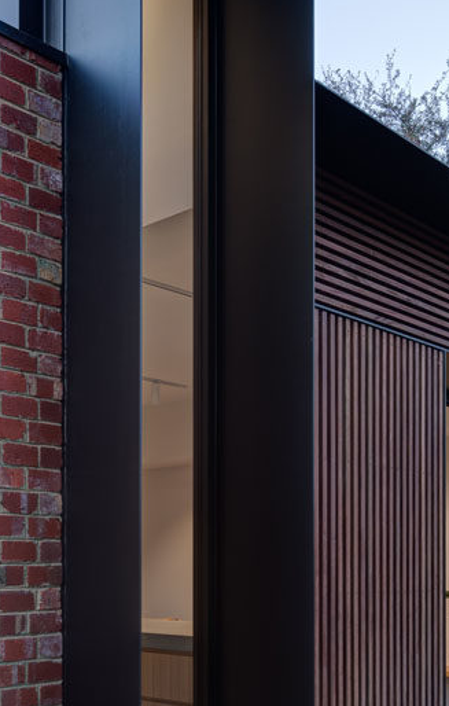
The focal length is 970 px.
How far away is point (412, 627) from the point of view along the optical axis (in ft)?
13.9

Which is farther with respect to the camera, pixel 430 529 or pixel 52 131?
pixel 430 529

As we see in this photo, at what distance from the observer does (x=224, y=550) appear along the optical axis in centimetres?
359

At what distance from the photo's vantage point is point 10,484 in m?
2.80

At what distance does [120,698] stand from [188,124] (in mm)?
2130

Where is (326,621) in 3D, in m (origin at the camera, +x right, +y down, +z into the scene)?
(0.37, 1.00, 3.64)

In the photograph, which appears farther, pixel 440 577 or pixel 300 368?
pixel 440 577

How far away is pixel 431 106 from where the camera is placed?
56.8 feet

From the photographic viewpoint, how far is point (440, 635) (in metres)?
4.46

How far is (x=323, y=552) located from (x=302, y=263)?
1093 mm

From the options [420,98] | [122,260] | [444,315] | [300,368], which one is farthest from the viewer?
[420,98]

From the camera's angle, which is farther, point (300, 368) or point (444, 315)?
point (444, 315)

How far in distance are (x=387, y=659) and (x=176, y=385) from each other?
1476 millimetres

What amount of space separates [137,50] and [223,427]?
143 centimetres

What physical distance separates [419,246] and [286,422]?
2.25 metres

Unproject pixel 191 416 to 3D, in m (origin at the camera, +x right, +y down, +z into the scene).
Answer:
(-0.13, 0.24, 3.64)

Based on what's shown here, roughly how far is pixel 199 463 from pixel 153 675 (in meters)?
0.84

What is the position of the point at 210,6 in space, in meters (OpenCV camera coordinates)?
(-0.06, -1.36, 3.78)

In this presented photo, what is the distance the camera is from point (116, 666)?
9.00 feet

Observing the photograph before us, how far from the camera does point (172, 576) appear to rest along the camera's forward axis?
364cm

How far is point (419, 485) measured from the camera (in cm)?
436

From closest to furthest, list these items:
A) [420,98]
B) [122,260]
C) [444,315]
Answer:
[122,260] < [444,315] < [420,98]

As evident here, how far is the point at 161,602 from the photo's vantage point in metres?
3.69
